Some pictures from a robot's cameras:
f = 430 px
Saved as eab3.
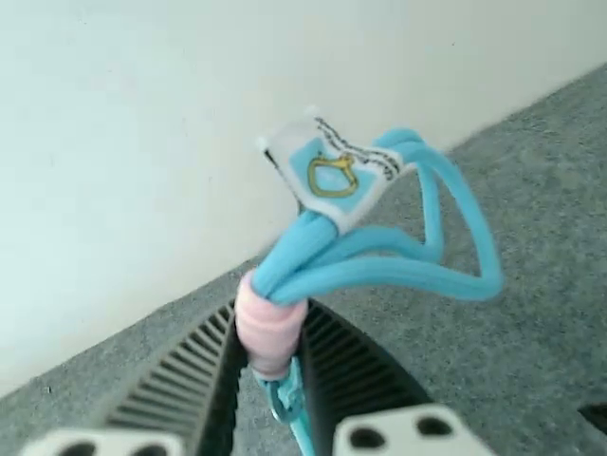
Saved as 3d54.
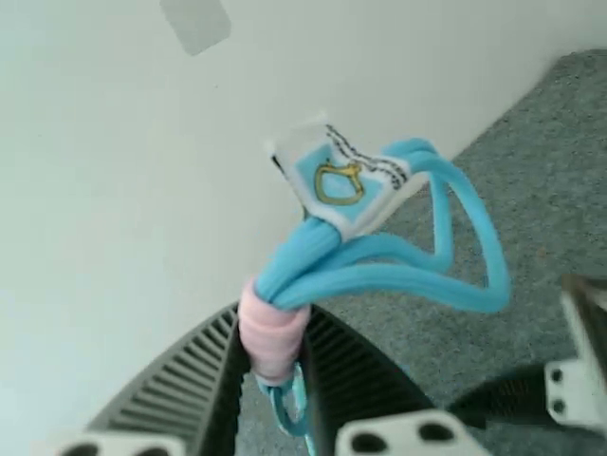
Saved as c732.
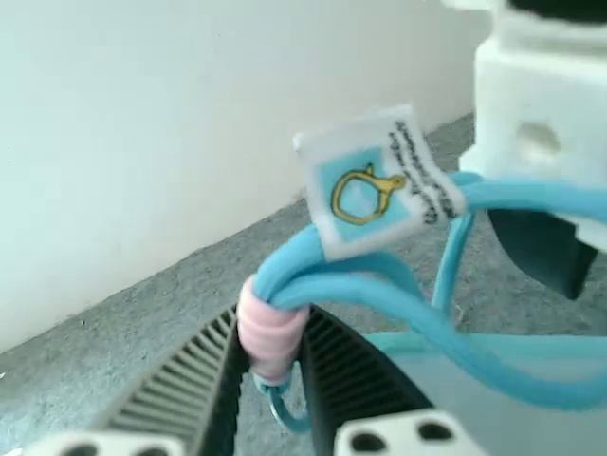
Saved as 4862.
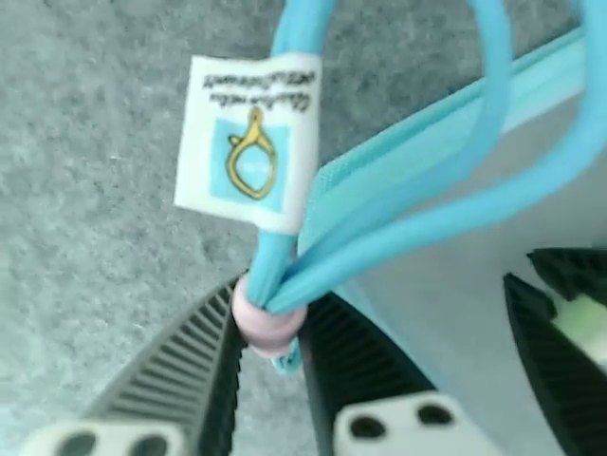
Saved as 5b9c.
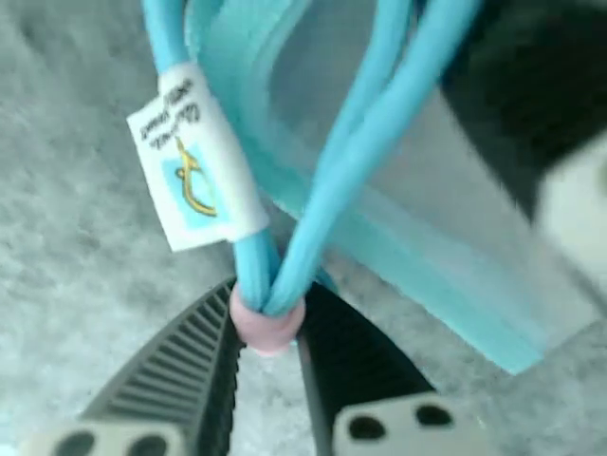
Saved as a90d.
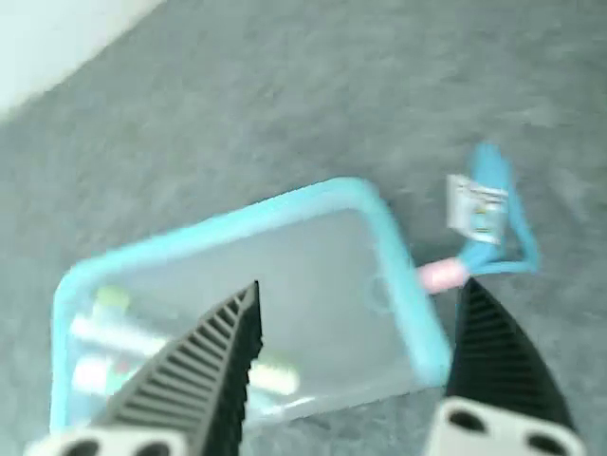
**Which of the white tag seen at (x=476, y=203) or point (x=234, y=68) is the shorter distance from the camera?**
the white tag seen at (x=476, y=203)

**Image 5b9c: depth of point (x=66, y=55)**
~8.7 centimeters

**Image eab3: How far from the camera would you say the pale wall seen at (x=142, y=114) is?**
~35.2 centimeters

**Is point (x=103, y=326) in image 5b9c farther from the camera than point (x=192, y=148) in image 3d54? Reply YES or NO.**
NO

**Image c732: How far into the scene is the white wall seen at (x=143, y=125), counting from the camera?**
~41.5 centimeters

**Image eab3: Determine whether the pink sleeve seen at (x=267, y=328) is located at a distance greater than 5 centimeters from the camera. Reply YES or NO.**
YES

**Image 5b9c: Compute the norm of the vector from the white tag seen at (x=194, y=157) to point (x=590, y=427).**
~24.2 centimeters

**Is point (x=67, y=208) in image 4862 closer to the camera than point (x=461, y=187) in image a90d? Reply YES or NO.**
YES

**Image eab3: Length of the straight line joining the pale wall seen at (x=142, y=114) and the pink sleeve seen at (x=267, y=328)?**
~30.3 centimeters

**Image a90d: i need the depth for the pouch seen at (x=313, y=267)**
~24.7 centimeters

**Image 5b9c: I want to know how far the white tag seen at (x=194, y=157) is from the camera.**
~8.6 centimeters

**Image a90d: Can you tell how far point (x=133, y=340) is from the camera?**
~25.4 centimeters

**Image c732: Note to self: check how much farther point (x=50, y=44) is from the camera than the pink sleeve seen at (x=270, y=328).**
~26.3 centimeters

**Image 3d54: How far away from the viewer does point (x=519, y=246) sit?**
~46.7 centimeters

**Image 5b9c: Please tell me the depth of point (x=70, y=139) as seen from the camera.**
~9.8 centimeters

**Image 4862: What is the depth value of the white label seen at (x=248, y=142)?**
~8.4 centimeters

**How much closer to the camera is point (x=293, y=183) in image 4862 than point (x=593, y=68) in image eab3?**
40.0 centimeters

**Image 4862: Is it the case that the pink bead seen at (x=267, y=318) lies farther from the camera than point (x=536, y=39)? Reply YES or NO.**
NO

